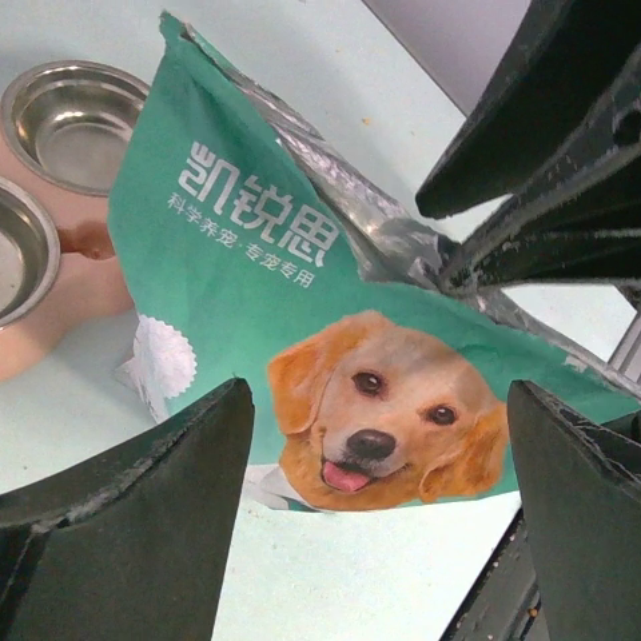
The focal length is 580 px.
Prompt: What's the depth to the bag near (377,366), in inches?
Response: 9.4 inches.

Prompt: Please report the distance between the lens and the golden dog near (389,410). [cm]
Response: 24.9 centimeters.

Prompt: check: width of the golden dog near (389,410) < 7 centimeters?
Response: No.

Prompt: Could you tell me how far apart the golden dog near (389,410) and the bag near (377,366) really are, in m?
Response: 0.023 meters.

